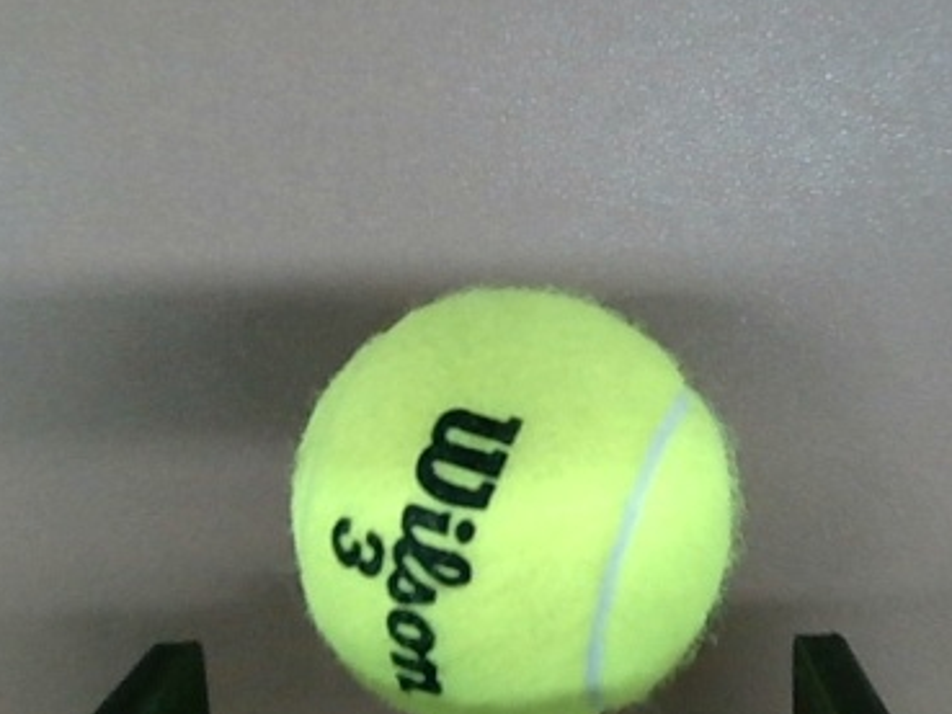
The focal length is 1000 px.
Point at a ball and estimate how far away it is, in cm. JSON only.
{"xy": [519, 503], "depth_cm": 12.8}
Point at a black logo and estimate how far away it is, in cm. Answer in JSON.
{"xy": [455, 472], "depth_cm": 13.0}
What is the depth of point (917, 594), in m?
0.185
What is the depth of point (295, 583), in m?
0.188
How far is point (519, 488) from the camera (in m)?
0.129
